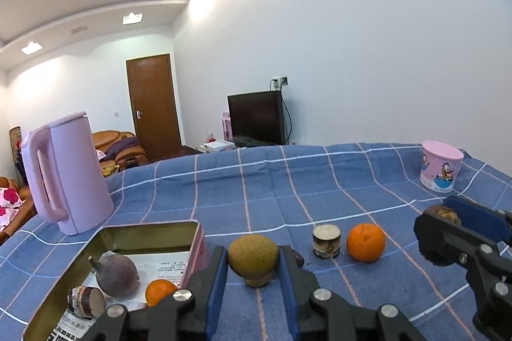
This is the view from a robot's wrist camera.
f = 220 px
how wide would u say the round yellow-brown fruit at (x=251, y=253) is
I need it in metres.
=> Around 0.026 m
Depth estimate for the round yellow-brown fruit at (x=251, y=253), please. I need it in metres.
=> Around 0.109 m
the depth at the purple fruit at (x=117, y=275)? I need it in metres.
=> Around 0.181 m
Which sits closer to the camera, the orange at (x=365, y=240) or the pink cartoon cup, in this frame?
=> The orange
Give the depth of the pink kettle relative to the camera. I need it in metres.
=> Around 0.303 m
